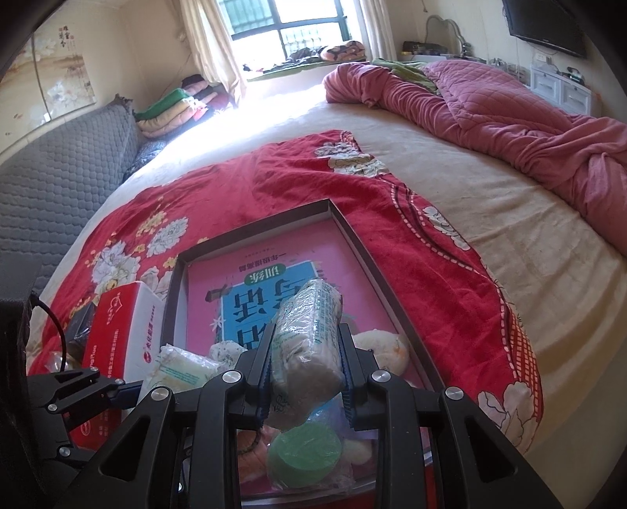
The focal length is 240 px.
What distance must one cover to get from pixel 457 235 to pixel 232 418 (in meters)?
0.282

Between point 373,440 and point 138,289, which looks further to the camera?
point 138,289

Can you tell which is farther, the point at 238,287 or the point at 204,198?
the point at 204,198

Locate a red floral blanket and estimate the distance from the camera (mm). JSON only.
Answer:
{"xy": [243, 183], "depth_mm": 472}

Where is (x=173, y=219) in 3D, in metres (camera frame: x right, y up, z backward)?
(-0.299, 0.109, -0.468)

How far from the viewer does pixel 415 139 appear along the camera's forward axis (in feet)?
1.616

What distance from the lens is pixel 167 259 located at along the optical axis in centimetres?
36.0

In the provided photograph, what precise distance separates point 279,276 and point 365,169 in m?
0.267

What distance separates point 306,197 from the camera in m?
0.370

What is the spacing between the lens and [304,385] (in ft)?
0.264

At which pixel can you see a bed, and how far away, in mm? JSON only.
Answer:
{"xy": [450, 188], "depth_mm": 326}

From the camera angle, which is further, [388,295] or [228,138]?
[228,138]

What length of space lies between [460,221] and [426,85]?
0.707m

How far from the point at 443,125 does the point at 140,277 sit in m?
0.725

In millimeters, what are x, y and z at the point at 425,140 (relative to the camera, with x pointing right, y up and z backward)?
(284, 311, -482)

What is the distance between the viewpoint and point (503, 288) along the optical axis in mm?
196

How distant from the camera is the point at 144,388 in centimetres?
12.5

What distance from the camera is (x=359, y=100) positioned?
786 mm

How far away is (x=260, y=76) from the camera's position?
2.086m

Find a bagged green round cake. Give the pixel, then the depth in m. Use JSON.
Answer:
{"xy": [303, 454], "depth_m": 0.109}
